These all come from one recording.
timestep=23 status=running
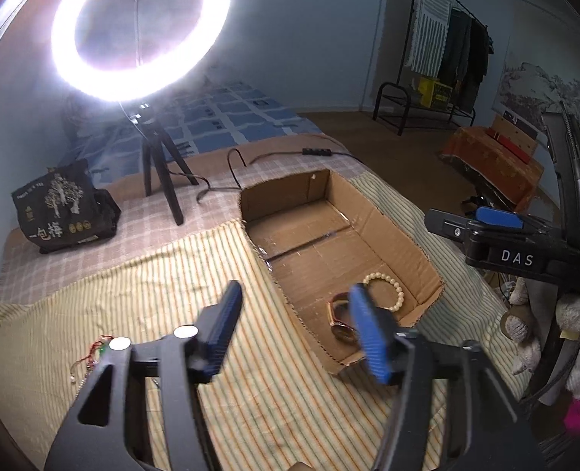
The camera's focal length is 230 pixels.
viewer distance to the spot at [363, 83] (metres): 1.729
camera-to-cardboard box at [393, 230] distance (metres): 0.300
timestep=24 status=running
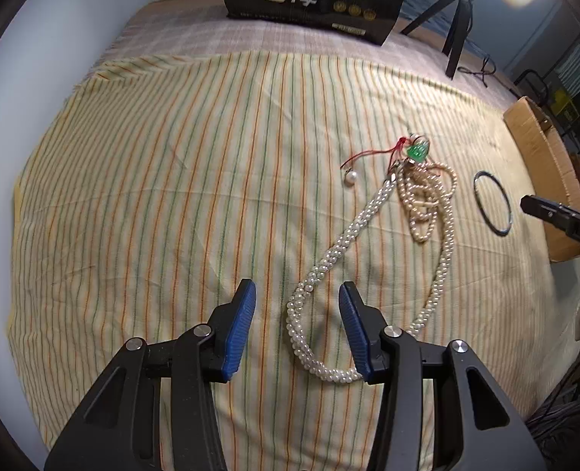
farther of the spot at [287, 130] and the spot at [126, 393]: spot at [287, 130]
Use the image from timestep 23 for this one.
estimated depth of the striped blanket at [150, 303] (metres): 0.262
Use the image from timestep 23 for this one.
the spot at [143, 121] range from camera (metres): 0.276
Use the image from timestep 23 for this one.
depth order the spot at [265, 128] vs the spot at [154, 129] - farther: spot at [265, 128]
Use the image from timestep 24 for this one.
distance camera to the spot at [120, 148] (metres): 0.142
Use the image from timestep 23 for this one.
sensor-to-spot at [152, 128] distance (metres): 0.291
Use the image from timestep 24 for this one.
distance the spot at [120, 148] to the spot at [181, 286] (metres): 0.123
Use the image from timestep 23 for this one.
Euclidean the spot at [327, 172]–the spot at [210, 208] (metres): 0.211
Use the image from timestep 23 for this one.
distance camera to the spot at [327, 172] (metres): 0.376
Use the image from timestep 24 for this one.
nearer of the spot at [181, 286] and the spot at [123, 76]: spot at [181, 286]
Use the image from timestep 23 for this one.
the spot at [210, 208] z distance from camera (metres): 0.394
